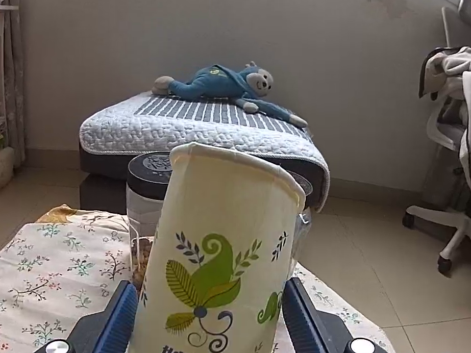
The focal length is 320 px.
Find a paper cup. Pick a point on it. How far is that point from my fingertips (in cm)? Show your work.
Where the fingertips would meet: at (209, 291), depth ≈ 13.1 cm
Paper cup: at (217, 269), depth ≈ 8.6 cm
Ahead = object depth - fingertip depth = 8.6 - 13.1 = -4.5 cm
Right of the fingertips ≈ 0.2 cm
Down from the fingertips ≈ -1.8 cm
Straight-line distance = sqrt(ahead^2 + right^2 + down^2) = sqrt((-4.5)^2 + 0.2^2 + (-1.8)^2) = 4.9 cm
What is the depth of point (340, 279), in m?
0.872
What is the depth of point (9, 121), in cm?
110.2
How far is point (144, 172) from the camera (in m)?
0.354
